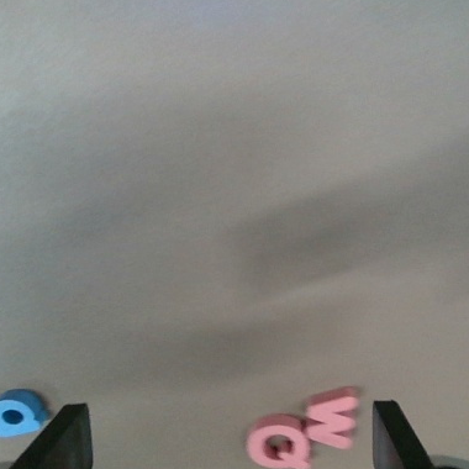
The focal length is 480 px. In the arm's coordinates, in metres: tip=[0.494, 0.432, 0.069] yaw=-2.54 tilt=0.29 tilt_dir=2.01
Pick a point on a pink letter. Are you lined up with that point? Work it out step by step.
Pink letter: pixel (293, 452)
Spot straight below the gripper: (247, 303)
Offset right in the picture: about 0.023 m
Offset up in the picture: about -0.089 m
Picture right, in the arm's axes = (cos(yaw), sin(yaw)) = (cos(-2.54), sin(-2.54)) = (-0.824, -0.566)
Picture up, in the arm's axes = (-sin(yaw), cos(yaw)) = (0.566, -0.824)
Move = offset right * picture right + offset up * picture up = 0.023 * (-0.824, -0.566) + (-0.089) * (0.566, -0.824) = (-0.069, 0.060) m
New position = tip + move = (0.494, 0.432) + (-0.069, 0.060) = (0.425, 0.492) m
Length of the move = sqrt((-0.069)^2 + 0.060^2) = 0.091 m
Lined up (within 0.02 m)? 0.091 >= 0.02, so no
